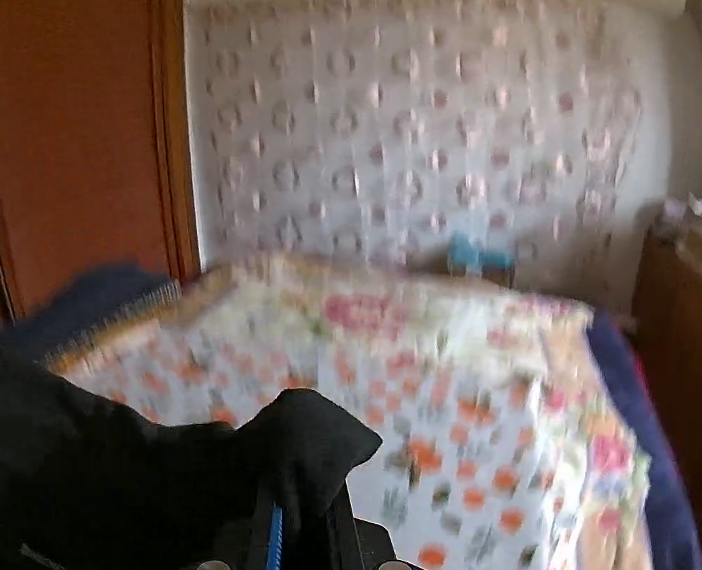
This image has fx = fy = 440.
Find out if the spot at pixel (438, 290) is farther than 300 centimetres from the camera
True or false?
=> false
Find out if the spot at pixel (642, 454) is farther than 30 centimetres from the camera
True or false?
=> true
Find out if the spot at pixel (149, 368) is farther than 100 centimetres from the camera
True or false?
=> false
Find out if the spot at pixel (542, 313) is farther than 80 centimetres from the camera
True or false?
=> true
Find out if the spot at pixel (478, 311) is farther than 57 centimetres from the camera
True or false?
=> true
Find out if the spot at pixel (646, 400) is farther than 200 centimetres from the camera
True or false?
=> false
